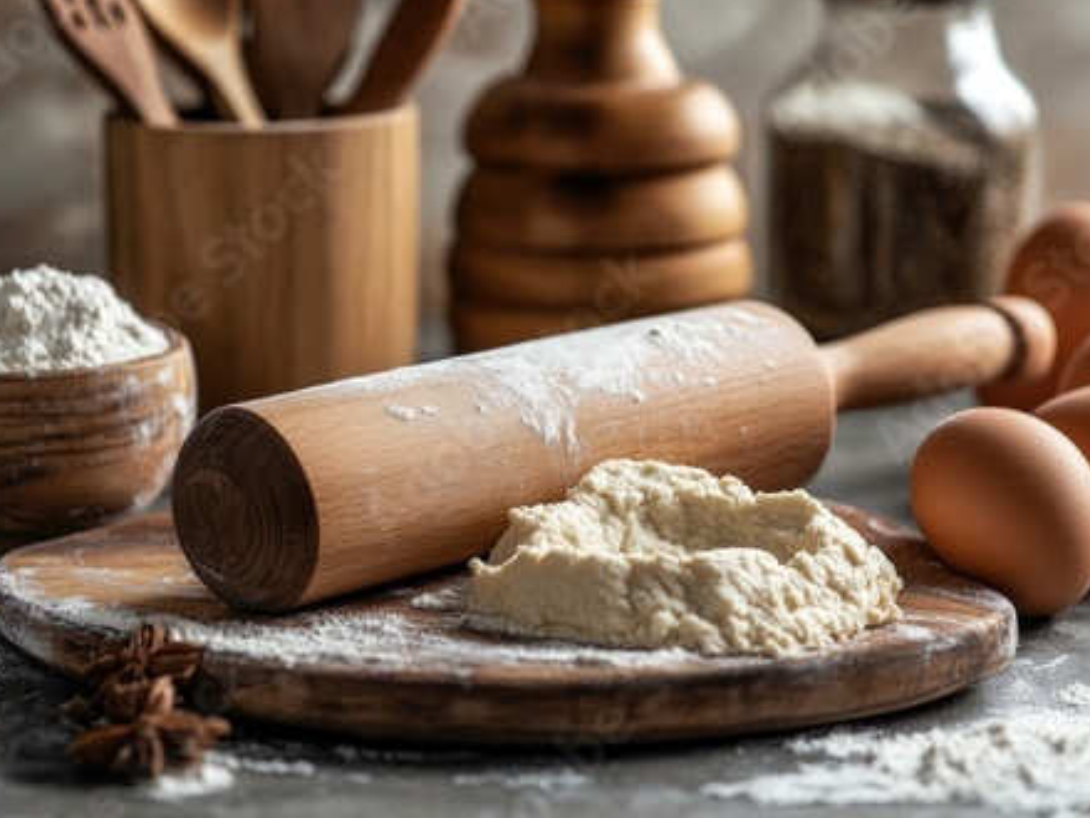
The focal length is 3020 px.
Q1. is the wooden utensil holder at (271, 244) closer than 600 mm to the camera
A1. No.

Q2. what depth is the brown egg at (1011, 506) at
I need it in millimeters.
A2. 748 mm.

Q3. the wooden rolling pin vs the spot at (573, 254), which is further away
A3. The spot at (573, 254).

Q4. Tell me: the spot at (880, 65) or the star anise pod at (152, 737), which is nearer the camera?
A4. The star anise pod at (152, 737).

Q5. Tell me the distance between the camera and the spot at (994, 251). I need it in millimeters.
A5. 1001 mm.

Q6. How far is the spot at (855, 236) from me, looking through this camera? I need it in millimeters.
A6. 1006 mm.

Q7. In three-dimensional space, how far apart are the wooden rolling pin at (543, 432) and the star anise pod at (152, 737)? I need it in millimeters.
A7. 146 mm.

